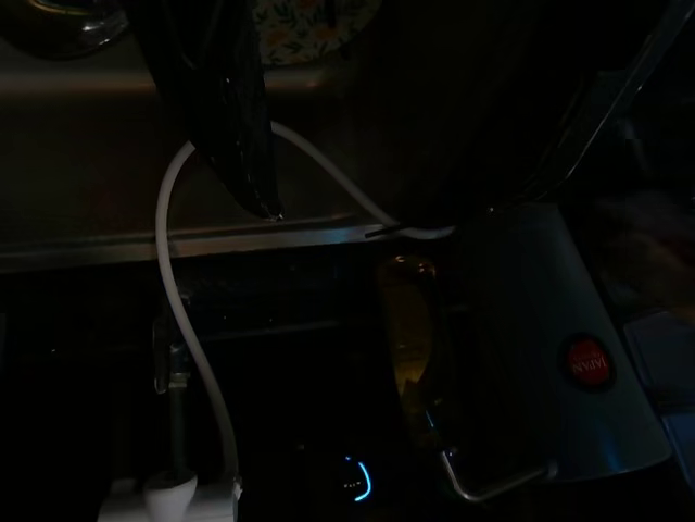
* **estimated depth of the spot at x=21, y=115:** 44.4 cm
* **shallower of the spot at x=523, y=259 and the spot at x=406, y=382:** the spot at x=523, y=259
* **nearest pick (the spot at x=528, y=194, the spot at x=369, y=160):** the spot at x=528, y=194
